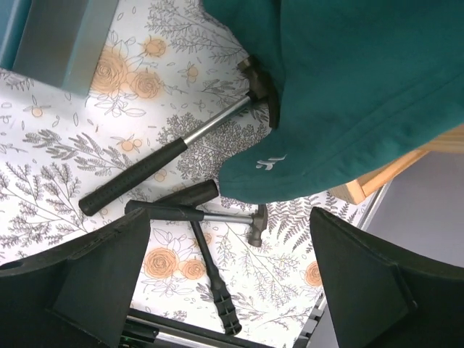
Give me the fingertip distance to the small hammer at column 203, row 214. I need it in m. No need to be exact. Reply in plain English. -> My estimate: 0.16m.
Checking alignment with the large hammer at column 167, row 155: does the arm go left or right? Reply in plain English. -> Left, judging by the image.
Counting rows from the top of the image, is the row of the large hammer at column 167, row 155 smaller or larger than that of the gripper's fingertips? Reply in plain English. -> The row number is smaller for the large hammer at column 167, row 155.
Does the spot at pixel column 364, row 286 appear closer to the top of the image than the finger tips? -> No.
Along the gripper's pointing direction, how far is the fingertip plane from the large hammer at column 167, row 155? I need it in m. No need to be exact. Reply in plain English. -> 0.13m or so.
